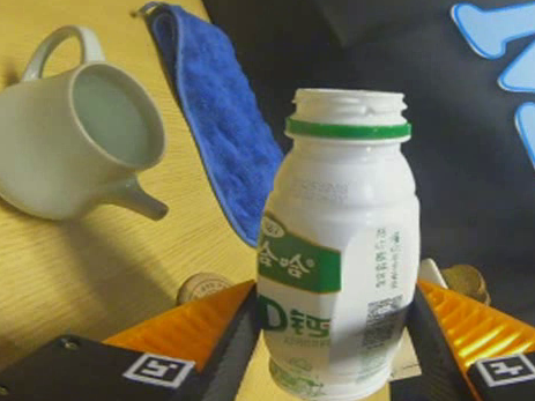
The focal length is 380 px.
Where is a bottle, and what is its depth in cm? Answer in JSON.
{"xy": [339, 227], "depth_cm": 10.6}
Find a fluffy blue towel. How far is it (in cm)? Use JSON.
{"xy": [242, 154], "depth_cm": 43.2}
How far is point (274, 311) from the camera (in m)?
0.12
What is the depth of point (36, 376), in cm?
6.0
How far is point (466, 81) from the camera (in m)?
0.53
